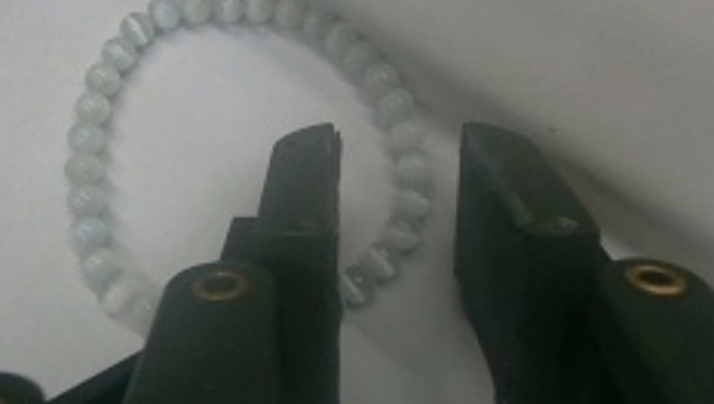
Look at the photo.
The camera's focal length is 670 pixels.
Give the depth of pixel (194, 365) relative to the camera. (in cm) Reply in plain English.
Maybe 6 centimeters.

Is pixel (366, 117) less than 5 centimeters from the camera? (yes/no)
no

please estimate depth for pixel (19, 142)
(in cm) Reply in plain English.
Pixel (19, 142) sits about 12 centimeters away.

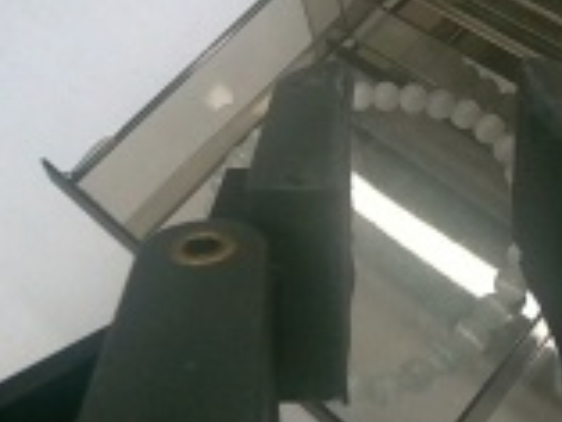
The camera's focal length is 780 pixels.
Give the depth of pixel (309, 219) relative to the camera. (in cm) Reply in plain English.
Maybe 8 centimeters.

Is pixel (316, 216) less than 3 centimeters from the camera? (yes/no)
no

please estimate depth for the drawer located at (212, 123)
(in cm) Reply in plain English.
The drawer located at (212, 123) sits about 15 centimeters away.

